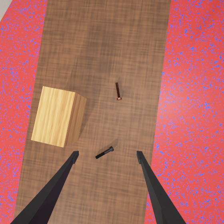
Q: Give the depth of the bolt at (x=104, y=152) relative to the camera. Report lengths in metres.
A: 0.258
Q: Can you tell how far the block at (x=58, y=117) is from the camera? Report lengths in metres.
A: 0.206
Q: How far is pixel (x=208, y=174) from where the picture was taken? Report lengths in metres.
A: 0.251
